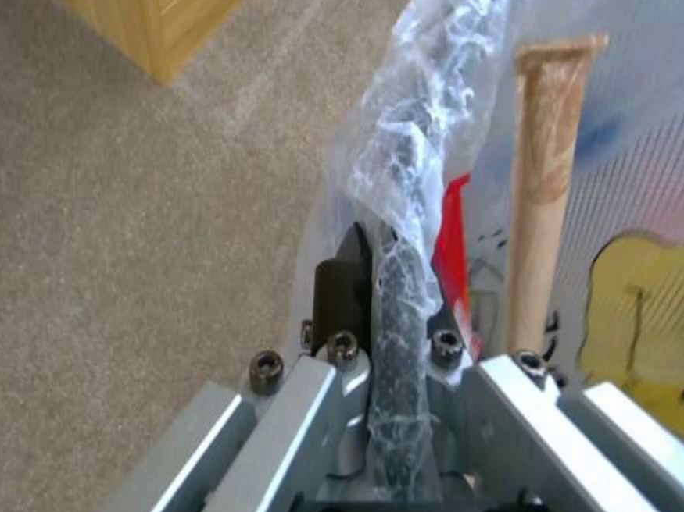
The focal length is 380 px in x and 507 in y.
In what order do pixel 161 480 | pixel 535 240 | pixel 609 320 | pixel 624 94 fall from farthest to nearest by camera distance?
pixel 609 320 → pixel 624 94 → pixel 535 240 → pixel 161 480

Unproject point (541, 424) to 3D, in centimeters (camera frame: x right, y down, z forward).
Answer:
(3.8, 2.4, 7.3)

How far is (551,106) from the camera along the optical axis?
0.438ft

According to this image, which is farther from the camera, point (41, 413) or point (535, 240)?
point (41, 413)

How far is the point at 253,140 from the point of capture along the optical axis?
22.34 inches

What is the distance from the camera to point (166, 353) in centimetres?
44.0

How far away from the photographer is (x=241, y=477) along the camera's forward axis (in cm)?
6.6

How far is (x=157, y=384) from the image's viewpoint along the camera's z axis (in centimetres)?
42.7

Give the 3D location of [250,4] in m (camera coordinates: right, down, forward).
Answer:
(-0.160, -0.330, 0.656)

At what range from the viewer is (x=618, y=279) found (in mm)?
220

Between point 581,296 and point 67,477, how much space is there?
475 millimetres

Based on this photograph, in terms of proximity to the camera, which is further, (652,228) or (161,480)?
(652,228)

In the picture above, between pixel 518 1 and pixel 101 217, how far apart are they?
0.501 metres

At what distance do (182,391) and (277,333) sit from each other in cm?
12.0

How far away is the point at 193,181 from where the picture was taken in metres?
0.521

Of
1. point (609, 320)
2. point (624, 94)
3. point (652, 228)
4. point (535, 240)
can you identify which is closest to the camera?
point (535, 240)

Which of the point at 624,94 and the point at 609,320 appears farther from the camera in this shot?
the point at 609,320

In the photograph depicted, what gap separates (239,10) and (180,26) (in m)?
0.140

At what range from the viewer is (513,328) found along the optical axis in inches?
6.54

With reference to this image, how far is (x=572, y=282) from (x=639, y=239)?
0.040 metres

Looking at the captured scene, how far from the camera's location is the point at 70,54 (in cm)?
53.7

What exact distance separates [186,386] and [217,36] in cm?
42.5

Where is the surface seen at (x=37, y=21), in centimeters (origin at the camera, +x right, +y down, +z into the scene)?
(-44.7, -25.9, 54.1)
